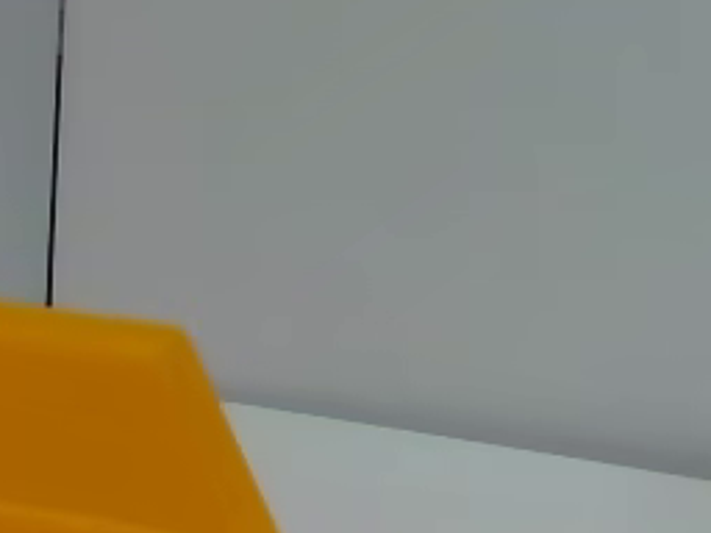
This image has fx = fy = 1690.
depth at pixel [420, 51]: 80.7 centimetres
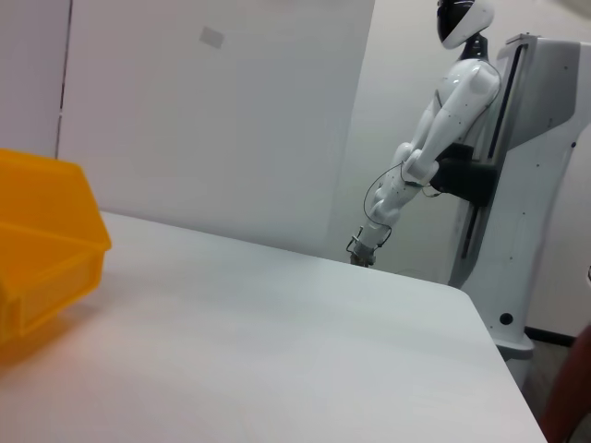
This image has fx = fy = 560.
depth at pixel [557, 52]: 185.9 centimetres
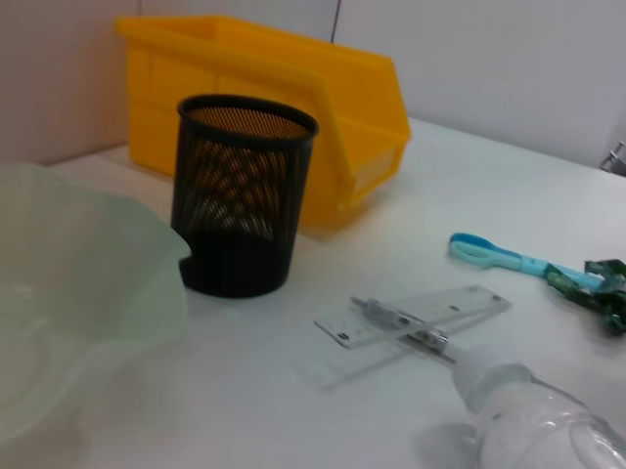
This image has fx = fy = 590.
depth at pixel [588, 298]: 41.9 centimetres
